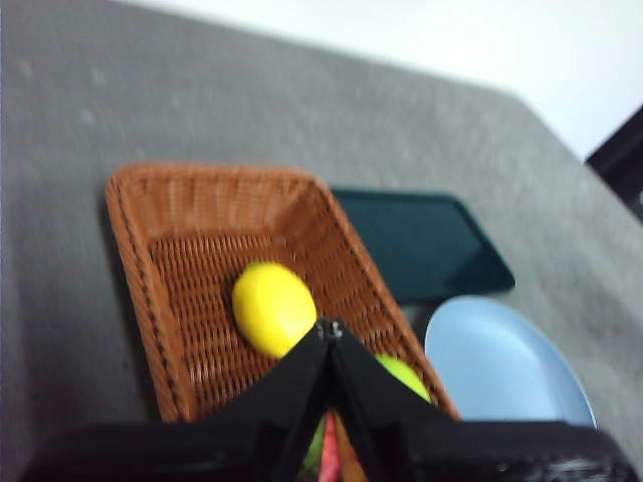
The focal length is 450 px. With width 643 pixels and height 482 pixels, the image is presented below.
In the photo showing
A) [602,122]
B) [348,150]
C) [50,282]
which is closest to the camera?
[50,282]

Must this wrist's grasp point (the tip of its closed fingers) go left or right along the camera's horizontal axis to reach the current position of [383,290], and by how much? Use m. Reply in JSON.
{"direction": "right", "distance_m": 0.046}

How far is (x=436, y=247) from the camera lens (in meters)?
0.560

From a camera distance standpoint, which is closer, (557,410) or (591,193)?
(557,410)

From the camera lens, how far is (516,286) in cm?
59.1

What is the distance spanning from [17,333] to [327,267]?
235mm

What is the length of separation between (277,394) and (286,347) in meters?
0.242

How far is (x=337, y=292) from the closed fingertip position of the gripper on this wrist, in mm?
272

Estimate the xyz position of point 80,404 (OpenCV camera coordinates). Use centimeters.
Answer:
(-15.7, 10.3, 28.9)

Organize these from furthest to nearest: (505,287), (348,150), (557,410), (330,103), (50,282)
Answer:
1. (330,103)
2. (348,150)
3. (505,287)
4. (557,410)
5. (50,282)

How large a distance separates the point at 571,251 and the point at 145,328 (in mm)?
666

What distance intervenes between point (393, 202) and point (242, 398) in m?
0.509

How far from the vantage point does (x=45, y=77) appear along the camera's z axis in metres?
0.453

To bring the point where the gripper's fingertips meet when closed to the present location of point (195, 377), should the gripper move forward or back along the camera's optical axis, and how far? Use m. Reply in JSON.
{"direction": "forward", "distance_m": 0.187}

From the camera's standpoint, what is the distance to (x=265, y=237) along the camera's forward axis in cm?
43.8

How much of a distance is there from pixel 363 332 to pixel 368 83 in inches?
20.98

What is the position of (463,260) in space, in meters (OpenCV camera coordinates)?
(0.167, 0.023, 0.568)

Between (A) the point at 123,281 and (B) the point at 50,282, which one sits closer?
(B) the point at 50,282

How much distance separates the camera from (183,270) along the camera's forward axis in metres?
0.371

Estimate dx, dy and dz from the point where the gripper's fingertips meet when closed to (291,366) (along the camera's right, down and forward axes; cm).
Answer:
(-0.8, 0.0, -3.3)

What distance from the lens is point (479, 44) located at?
945 millimetres

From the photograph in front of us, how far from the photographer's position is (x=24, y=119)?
0.409 metres

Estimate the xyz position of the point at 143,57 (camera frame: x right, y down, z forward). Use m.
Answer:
(-0.221, -0.219, 0.545)

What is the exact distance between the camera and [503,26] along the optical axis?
0.925 metres

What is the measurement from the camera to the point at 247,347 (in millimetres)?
353

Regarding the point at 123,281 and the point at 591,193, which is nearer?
the point at 123,281

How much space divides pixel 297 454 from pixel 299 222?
0.364 metres
